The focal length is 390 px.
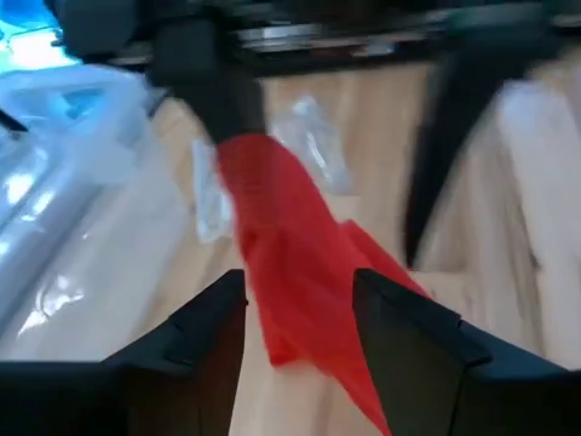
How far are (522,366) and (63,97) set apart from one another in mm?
339

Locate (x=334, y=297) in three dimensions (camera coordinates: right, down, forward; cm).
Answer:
(1.7, 3.1, 15.5)

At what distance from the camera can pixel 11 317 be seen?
13.94 inches

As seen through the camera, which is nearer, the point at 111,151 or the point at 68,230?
the point at 111,151

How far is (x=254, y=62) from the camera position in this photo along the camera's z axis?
0.152 m

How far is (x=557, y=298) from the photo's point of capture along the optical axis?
0.281 metres

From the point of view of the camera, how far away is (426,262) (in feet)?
1.047

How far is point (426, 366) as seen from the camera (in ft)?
0.223

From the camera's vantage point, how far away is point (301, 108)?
49.6cm

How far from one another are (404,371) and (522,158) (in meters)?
0.361

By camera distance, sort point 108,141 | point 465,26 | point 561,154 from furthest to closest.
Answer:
point 561,154 → point 108,141 → point 465,26

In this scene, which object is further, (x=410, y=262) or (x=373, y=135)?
(x=373, y=135)

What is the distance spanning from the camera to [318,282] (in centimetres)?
15.4

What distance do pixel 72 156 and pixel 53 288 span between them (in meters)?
0.203

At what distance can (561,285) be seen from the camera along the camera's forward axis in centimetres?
28.6

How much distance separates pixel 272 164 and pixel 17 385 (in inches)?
4.74

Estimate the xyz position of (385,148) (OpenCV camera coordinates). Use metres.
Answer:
(0.098, -0.073, 0.419)

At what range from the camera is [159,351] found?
0.061 metres

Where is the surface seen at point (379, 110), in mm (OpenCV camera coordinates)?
(102, -124, 464)

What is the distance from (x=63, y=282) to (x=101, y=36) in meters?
0.326

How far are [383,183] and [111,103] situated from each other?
0.250 m

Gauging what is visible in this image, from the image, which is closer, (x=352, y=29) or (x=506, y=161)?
(x=352, y=29)

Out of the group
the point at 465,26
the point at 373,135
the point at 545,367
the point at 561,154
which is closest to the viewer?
the point at 545,367
